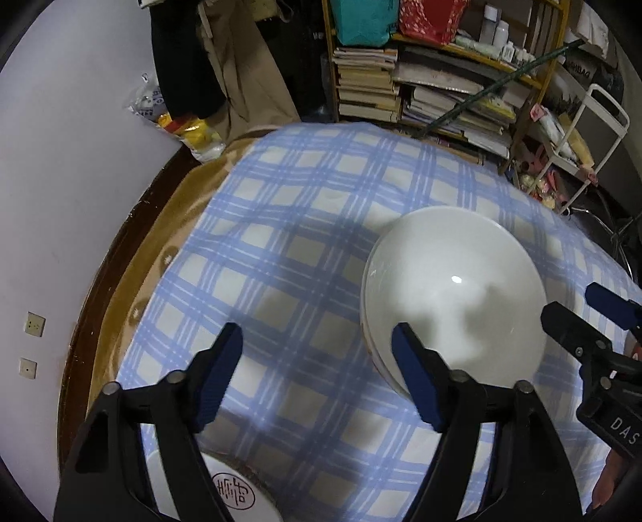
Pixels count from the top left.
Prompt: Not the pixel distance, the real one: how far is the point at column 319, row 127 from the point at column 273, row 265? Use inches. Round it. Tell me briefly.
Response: ~8 inches

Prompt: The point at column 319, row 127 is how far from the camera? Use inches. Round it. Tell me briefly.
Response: Somewhere near 12 inches.

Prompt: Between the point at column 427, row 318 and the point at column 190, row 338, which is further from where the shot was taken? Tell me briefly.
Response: My answer is the point at column 190, row 338.

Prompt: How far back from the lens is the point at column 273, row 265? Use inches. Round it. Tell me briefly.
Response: The camera is 8 inches from the point at column 273, row 265.

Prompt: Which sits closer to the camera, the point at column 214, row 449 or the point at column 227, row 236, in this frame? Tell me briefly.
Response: The point at column 214, row 449.

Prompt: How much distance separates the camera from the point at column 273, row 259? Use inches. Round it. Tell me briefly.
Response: I'd estimate 8 inches.

